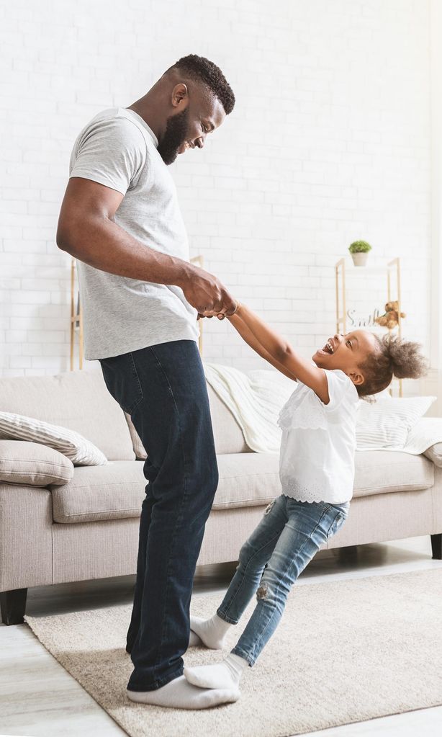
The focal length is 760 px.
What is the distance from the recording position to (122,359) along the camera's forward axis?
161cm

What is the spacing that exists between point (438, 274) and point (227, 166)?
153 centimetres

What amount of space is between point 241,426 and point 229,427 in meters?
0.05

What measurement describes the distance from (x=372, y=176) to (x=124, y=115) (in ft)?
11.4

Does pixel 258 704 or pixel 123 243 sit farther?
pixel 258 704

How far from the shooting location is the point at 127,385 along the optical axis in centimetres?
162

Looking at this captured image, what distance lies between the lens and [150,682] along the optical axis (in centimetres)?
165

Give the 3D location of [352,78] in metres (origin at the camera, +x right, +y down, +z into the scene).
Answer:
(0.82, -1.81, 4.77)

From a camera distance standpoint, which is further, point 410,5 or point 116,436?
point 410,5

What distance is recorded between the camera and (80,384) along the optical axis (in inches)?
128

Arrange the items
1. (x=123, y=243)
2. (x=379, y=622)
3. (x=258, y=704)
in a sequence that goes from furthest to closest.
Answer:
(x=379, y=622)
(x=258, y=704)
(x=123, y=243)

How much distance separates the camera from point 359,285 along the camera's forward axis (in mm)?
4734

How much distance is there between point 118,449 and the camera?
3.10 m

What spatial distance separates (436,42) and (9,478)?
4.08 m

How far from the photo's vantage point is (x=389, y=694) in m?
1.77

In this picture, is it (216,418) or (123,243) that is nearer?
(123,243)

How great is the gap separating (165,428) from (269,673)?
755 mm

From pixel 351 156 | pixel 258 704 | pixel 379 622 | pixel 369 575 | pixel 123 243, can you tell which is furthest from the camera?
pixel 351 156

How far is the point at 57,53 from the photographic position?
4055 millimetres

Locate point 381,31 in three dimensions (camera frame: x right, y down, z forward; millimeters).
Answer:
(1014, -2133, 4832)

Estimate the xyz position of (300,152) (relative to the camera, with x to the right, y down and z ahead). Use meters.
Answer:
(0.48, -1.31, 4.62)

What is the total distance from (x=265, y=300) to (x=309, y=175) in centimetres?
83

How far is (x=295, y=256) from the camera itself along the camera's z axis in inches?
181
